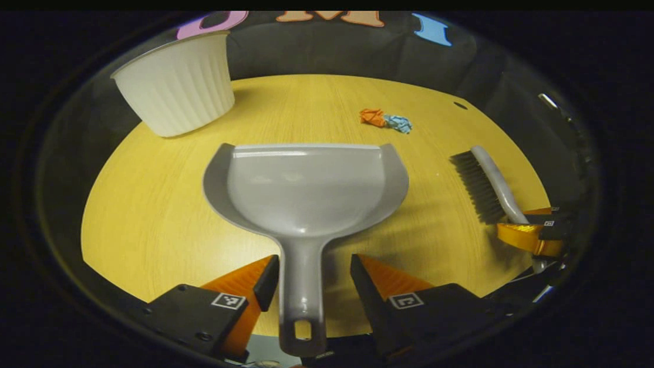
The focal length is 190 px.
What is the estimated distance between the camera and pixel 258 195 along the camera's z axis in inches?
6.83

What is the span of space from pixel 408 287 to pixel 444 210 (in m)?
0.14

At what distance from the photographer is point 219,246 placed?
0.14 m

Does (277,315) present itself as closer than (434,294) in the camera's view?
No

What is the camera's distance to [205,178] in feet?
0.48

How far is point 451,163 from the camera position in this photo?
0.770ft

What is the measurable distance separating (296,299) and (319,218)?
0.275ft

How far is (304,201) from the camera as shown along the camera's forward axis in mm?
174

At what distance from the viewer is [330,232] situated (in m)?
0.15

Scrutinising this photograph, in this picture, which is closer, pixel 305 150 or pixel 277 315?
pixel 277 315

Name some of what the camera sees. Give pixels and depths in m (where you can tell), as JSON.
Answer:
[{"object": "grey dustpan", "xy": [304, 185], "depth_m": 0.184}, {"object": "desktop", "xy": [146, 214]}, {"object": "broom", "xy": [484, 182]}, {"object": "white ribbed bin", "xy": [175, 91]}]

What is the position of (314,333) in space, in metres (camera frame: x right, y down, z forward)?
(-0.006, 0.103, 0.078)

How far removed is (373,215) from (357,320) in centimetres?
10.7

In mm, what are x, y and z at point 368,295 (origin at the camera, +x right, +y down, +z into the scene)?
(24, 70, 85)

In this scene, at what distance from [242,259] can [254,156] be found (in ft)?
0.41

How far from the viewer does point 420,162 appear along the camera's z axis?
0.741ft

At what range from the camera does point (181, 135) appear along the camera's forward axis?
248mm

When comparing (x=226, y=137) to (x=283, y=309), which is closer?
(x=283, y=309)
